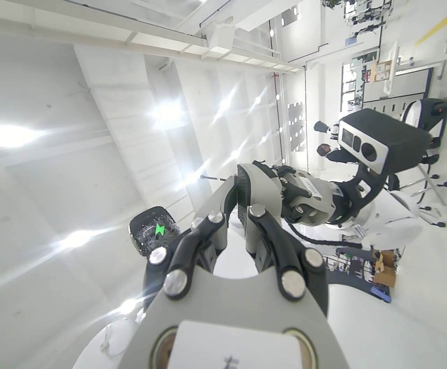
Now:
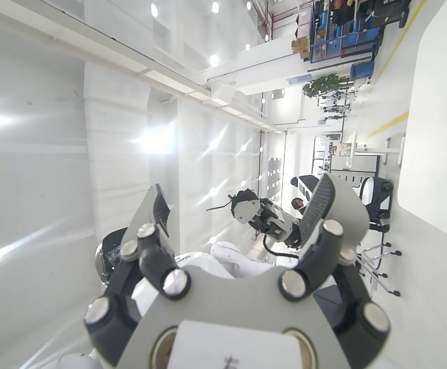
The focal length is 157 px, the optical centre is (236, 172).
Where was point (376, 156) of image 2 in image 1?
[427, 69]
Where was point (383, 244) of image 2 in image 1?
[429, 176]
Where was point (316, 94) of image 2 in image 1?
[339, 0]
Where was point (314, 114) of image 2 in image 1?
[340, 31]
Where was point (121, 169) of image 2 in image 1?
[146, 150]
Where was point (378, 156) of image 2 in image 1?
[429, 70]
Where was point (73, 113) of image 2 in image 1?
[86, 105]
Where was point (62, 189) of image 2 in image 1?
[108, 177]
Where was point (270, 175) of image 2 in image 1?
[292, 124]
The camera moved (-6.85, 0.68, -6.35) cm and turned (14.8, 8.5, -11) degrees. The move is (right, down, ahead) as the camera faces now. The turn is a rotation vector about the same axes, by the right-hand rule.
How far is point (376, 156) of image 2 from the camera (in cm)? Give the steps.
In image 1: (427, 69)
Lens distortion: small
Corrected for the turn = (427, 69) rotated by (-14.8, -8.5, 11) degrees = (374, 156)
Disparity in x = 374 - 376 = -2 px, too small to triangulate
Depth ≈ 298.8 cm
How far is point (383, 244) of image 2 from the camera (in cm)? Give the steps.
In image 1: (429, 176)
Lens distortion: small
Corrected for the turn = (429, 176) rotated by (-14.8, -8.5, 11) degrees = (382, 246)
Disparity in y = 246 - 244 = 2 px, too small to triangulate
Depth ≈ 238.7 cm
